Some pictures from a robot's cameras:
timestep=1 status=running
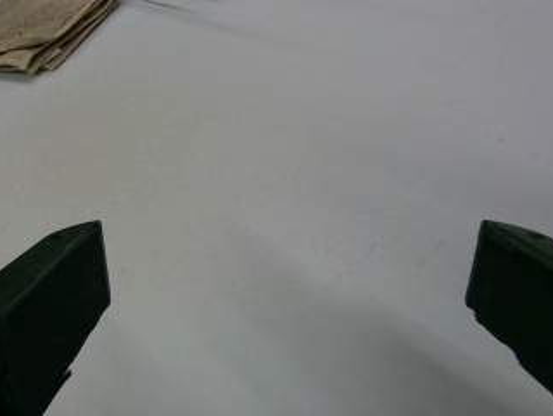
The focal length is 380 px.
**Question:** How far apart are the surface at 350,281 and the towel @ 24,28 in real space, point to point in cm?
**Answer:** 35.2 cm.

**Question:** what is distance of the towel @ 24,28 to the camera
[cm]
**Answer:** 31.3 cm.

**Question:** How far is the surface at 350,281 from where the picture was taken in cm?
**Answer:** 14.5 cm.

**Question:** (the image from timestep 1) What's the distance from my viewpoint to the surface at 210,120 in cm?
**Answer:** 21.8 cm.

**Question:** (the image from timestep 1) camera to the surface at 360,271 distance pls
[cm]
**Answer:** 14.7 cm.

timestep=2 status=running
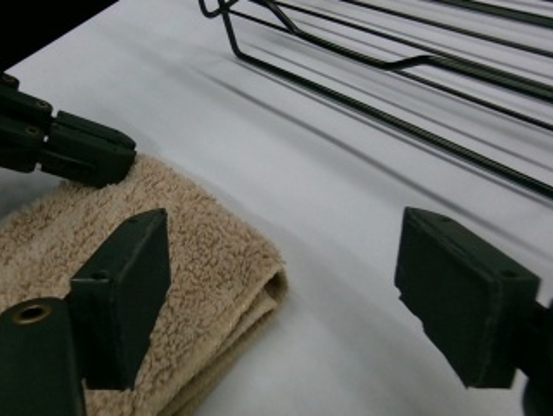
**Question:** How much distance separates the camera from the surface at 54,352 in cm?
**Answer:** 5.3 cm.

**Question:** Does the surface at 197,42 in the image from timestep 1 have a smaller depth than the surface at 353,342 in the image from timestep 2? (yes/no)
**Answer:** No.

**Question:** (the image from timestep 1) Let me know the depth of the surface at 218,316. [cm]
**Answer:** 14.5 cm.

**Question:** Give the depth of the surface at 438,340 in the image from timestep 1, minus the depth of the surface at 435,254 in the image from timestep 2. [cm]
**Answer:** 4.4 cm.

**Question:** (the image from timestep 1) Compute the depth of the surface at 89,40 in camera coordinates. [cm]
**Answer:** 31.3 cm.

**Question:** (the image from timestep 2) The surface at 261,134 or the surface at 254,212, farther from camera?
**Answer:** The surface at 261,134.

